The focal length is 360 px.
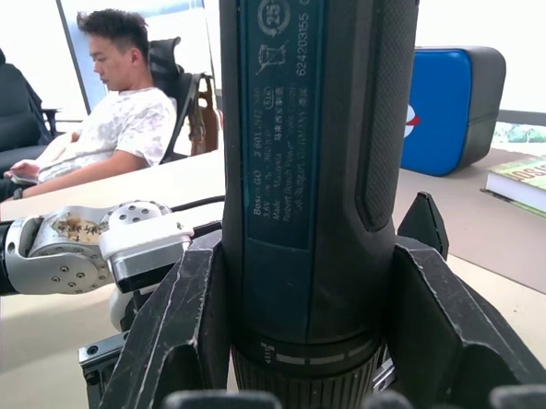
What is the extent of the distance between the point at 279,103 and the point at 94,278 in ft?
0.86

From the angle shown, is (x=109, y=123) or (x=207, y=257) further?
(x=109, y=123)

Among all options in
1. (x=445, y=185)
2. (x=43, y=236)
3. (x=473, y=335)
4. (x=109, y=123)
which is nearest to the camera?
(x=473, y=335)

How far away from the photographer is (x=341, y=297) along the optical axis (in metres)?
0.07

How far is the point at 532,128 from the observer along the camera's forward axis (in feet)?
2.69

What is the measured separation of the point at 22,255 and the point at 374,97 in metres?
0.28

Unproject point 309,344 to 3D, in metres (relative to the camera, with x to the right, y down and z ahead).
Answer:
(0.008, 0.029, 0.074)

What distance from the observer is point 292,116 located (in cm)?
6.0

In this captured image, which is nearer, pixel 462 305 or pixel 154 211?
pixel 462 305

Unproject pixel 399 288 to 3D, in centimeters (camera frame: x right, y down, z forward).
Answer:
(2.7, 1.8, 7.6)

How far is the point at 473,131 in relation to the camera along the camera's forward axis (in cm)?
54.6

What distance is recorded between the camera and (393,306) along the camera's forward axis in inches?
3.11

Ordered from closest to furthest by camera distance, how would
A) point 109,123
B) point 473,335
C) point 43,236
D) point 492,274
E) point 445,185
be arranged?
1. point 473,335
2. point 43,236
3. point 492,274
4. point 445,185
5. point 109,123

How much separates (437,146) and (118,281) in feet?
1.71

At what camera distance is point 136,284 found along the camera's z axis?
0.18 metres

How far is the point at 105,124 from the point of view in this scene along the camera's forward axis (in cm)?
127.1

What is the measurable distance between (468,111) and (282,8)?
0.54 m

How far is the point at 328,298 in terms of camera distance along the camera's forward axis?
7.0 centimetres

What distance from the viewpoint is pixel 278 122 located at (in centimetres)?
6.1

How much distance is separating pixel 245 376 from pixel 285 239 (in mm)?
40

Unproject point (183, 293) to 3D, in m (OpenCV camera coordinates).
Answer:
(-0.016, 0.016, 0.065)

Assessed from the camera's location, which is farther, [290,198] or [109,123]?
[109,123]
